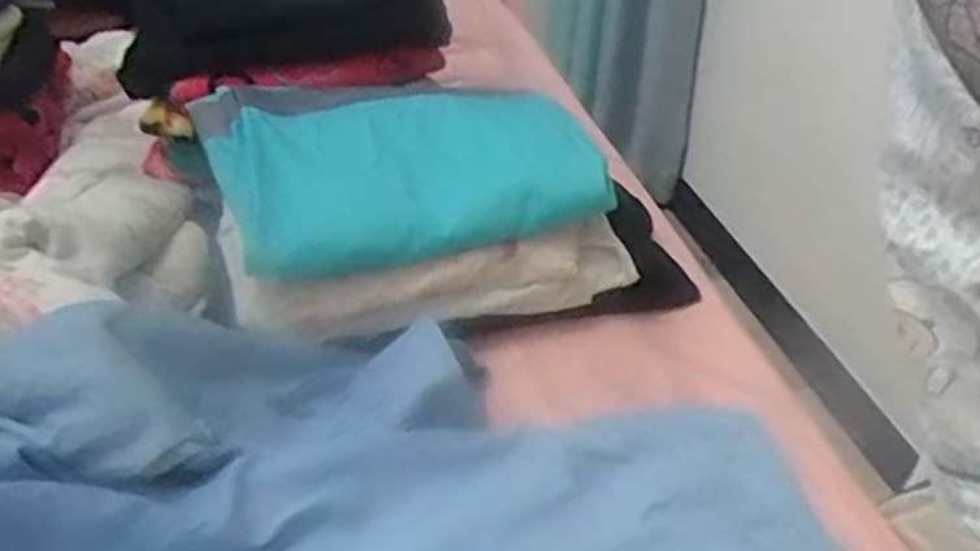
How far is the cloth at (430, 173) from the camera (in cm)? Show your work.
Edge pixels: (216, 183), (611, 183)
Real size ~ 29.5 cm
Size in pixels = 611 - 216 = 395 px
Focal length ~ 940 px
Distance from the camera = focal length * real size / size in pixels = 940 * 29.5 / 395 = 70.2 cm
